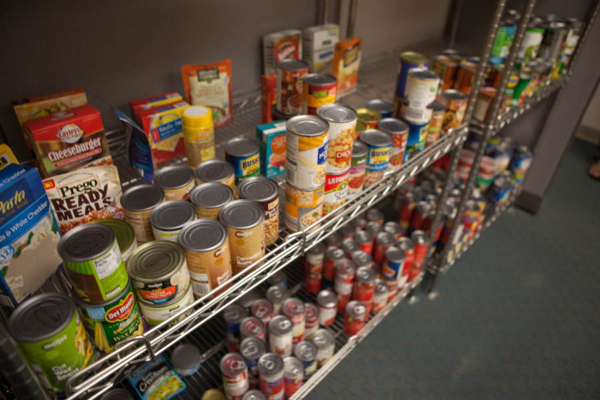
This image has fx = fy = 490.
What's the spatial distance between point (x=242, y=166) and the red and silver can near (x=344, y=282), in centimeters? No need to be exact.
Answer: 46
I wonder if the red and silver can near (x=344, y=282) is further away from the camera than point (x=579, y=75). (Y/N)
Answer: N
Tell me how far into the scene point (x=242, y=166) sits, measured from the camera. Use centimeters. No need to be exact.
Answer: 82
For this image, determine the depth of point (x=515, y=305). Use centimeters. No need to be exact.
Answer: 144
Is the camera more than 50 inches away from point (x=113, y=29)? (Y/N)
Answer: N
